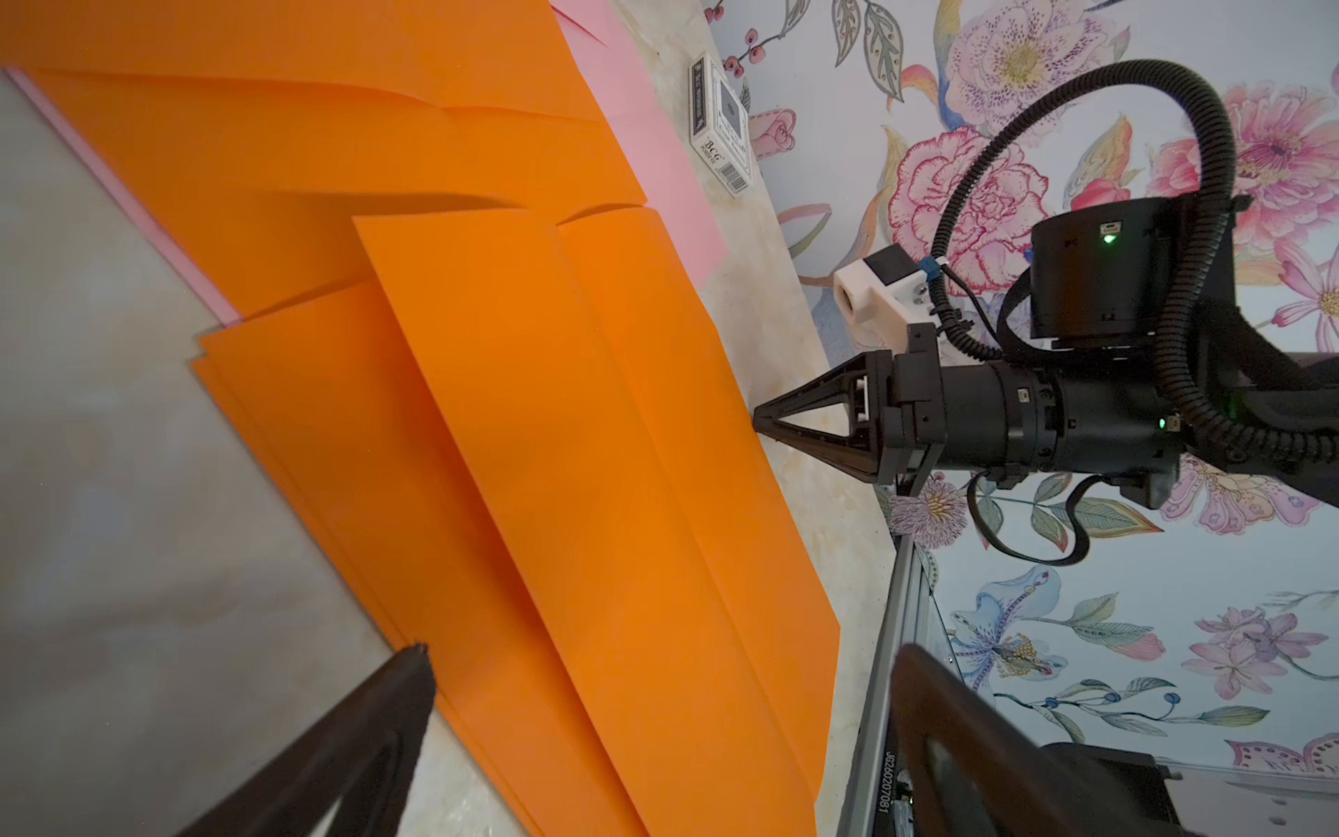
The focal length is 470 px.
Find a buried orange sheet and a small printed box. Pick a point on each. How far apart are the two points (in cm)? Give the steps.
Buried orange sheet: pixel (513, 356), depth ≈ 16.1 cm
Small printed box: pixel (718, 129), depth ≈ 35.4 cm
Gap in the image plane ≈ 20.3 cm
Depth gap = 35.4 - 16.1 = 19.3 cm
Distance = √(gap in the image plane² + depth gap²) = √(20.3² + 19.3²) = 28.0 cm
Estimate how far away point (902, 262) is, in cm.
30.2
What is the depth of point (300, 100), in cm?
13.3
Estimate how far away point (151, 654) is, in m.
0.089
